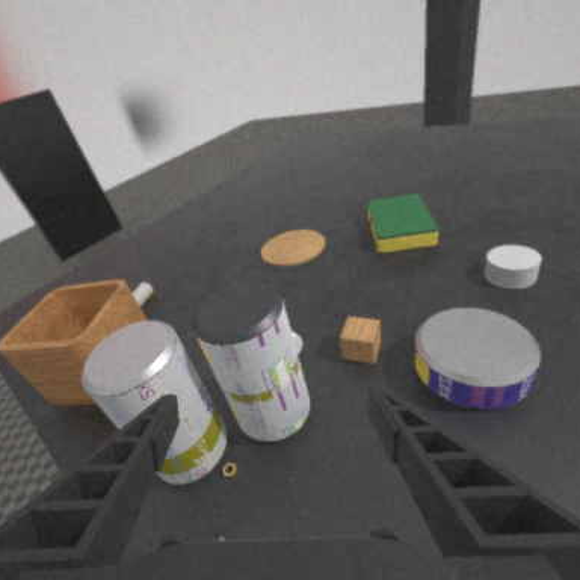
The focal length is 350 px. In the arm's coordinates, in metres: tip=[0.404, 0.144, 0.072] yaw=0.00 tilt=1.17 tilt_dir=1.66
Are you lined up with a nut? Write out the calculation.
Nut: at (225, 470)
Spot straight below the gripper: (329, 556)
Error right in the picture ≈ -0.071 m
Error up in the picture ≈ 0.061 m
Picture right, in the arm's axes = (cos(yaw), sin(yaw)) = (cos(0.00), sin(0.00)) = (1.000, 0.000)
Picture up, in the arm's axes = (-sin(yaw), cos(yaw)) = (0.000, 1.000)
Move = error right × picture right + error up × picture up = -0.071 × (1.000, 0.000) + 0.061 × (0.000, 1.000) = (-0.071, 0.061) m
New position = tip + move = (0.404, 0.144) + (-0.071, 0.061) = (0.333, 0.205) m
Length of the move = √((-0.071)² + 0.061²) = 0.094 m
Lined up (within 0.02 m)? 0.094 ≥ 0.02, so no
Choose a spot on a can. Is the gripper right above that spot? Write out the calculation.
Can: at (254, 358)
Spot straight below the gripper: (329, 556)
Error right in the picture ≈ -0.022 m
Error up in the picture ≈ 0.080 m
Picture right, in the arm's axes = (cos(yaw), sin(yaw)) = (cos(0.00), sin(0.00)) = (1.000, 0.000)
Picture up, in the arm's axes = (-sin(yaw), cos(yaw)) = (0.000, 1.000)
Move = error right × picture right + error up × picture up = -0.022 × (1.000, 0.000) + 0.080 × (0.000, 1.000) = (-0.022, 0.080) m
New position = tip + move = (0.404, 0.144) + (-0.022, 0.080) = (0.382, 0.224) m
Length of the move = √((-0.022)² + 0.080²) = 0.083 m
Lined up (within 0.02 m)? 0.083 ≥ 0.02, so no
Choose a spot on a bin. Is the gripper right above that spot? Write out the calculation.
Bin: at (67, 322)
Spot straight below the gripper: (329, 556)
Error right in the picture ≈ -0.275 m
Error up in the picture ≈ 0.246 m
Picture right, in the arm's axes = (cos(yaw), sin(yaw)) = (cos(0.00), sin(0.00)) = (1.000, 0.000)
Picture up, in the arm's axes = (-sin(yaw), cos(yaw)) = (0.000, 1.000)
Move = error right × picture right + error up × picture up = -0.275 × (1.000, 0.000) + 0.246 × (0.000, 1.000) = (-0.275, 0.246) m
New position = tip + move = (0.404, 0.144) + (-0.275, 0.246) = (0.129, 0.390) m
Length of the move = √((-0.275)² + 0.246²) = 0.369 m
Lined up (within 0.02 m)? 0.369 ≥ 0.02, so no
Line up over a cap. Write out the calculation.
Cap: at (512, 266)
Spot straight below the gripper: (329, 556)
Error right in the picture ≈ 0.222 m
Error up in the picture ≈ 0.215 m
Picture right, in the arm's axes = (cos(yaw), sin(yaw)) = (cos(0.00), sin(0.00)) = (1.000, 0.000)
Picture up, in the arm's axes = (-sin(yaw), cos(yaw)) = (0.000, 1.000)
Move = error right × picture right + error up × picture up = 0.222 × (1.000, 0.000) + 0.215 × (0.000, 1.000) = (0.222, 0.215) m
New position = tip + move = (0.404, 0.144) + (0.222, 0.215) = (0.626, 0.359) m
Length of the move = √(0.222² + 0.215²) = 0.309 m
Lined up already (within 0.02 m)? 0.309 ≥ 0.02, so no
